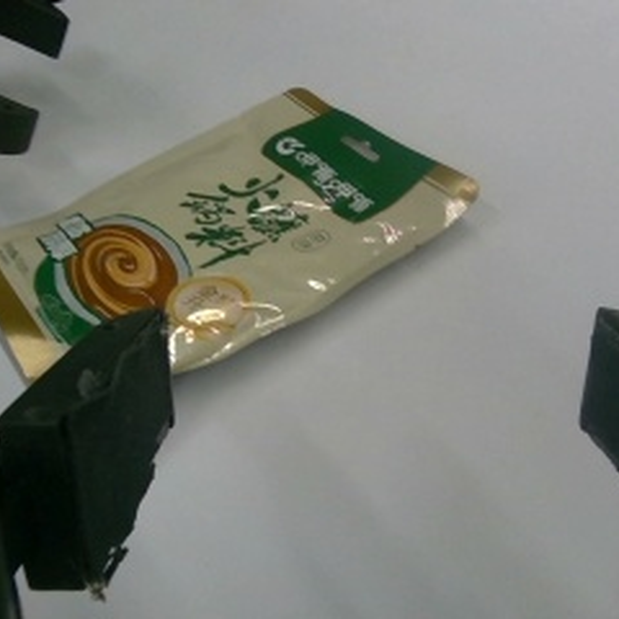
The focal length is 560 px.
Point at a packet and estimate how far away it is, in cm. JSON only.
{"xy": [235, 230], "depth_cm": 23.0}
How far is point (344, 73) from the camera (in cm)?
31.2
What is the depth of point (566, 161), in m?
0.265
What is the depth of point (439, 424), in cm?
19.1
